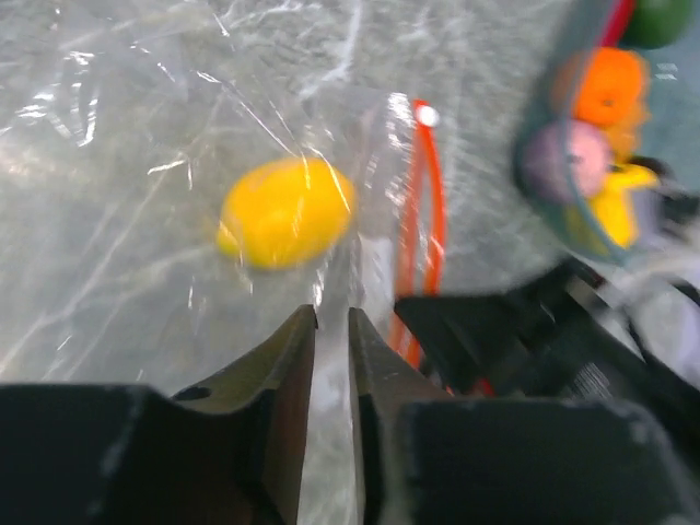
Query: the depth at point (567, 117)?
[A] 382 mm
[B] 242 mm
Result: A
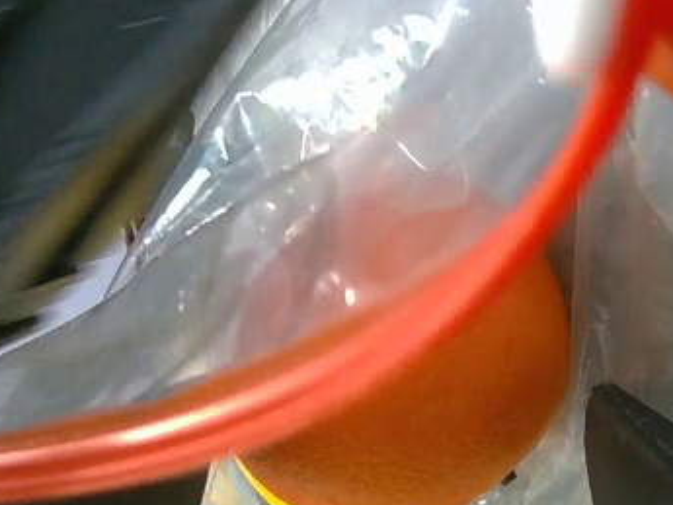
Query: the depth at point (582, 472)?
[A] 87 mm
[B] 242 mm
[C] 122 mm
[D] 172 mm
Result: D
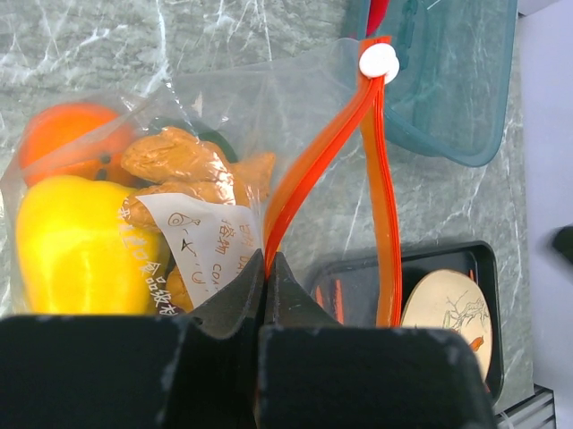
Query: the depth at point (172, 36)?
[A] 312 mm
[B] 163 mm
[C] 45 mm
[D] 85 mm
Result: A
